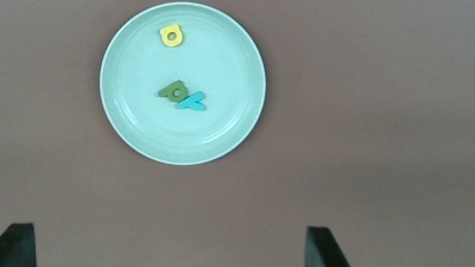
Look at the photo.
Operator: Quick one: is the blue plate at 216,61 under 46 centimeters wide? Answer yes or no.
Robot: Yes.
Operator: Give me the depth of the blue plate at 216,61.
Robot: Somewhere near 0.564 meters.
